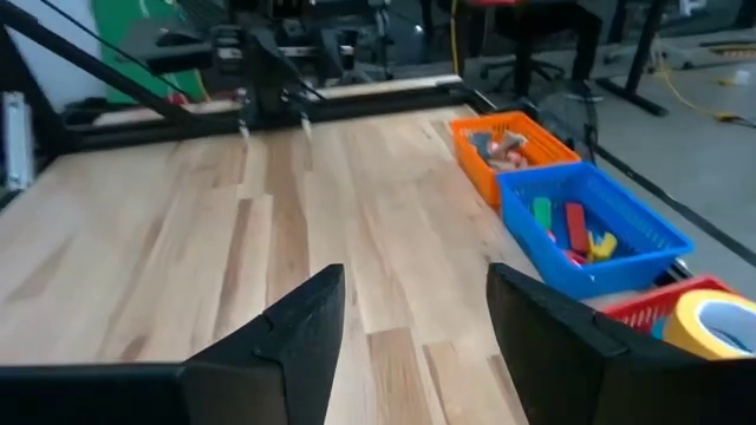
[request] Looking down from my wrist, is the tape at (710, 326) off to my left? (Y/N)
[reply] N.
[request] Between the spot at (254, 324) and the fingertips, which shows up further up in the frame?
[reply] In the frame, the fingertips appear further up.
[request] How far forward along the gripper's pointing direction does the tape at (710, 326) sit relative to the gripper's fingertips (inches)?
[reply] Something like 3.8 inches.
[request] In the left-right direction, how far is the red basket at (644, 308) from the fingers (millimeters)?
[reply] 176 millimeters right or so.
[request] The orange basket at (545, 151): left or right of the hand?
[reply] The answer is right.
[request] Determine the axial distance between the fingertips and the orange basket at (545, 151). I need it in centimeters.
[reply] The orange basket at (545, 151): 39.7 centimeters.
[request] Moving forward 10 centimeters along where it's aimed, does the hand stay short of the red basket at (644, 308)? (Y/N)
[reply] Y.
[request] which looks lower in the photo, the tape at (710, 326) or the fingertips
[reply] In the photo, the tape at (710, 326) appears lower than the fingertips.
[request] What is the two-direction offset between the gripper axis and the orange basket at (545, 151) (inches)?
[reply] It's 7.7 inches right and 1.7 inches down.
